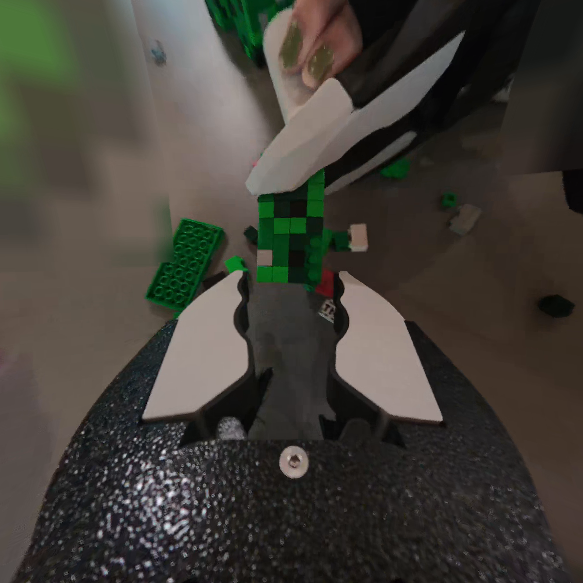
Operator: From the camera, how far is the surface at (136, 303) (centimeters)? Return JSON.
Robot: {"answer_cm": 17.4}
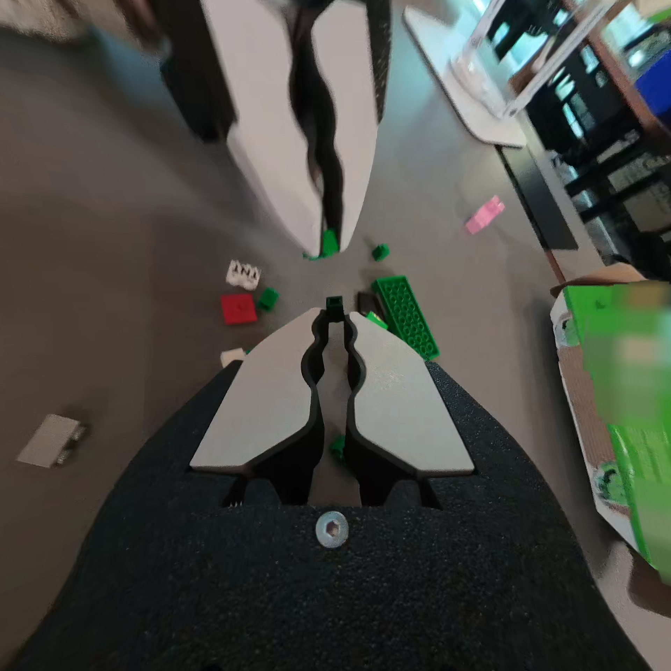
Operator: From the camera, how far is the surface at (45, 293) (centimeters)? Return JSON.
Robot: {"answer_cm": 11.7}
